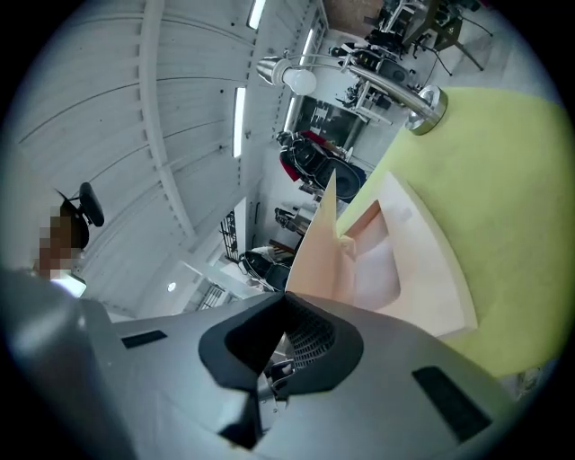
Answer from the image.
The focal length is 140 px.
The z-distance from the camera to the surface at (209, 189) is 2.6m.
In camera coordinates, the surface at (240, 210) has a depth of 4.6m.
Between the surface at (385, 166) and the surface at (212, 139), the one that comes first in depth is the surface at (385, 166).
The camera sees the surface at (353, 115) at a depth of 4.1m.
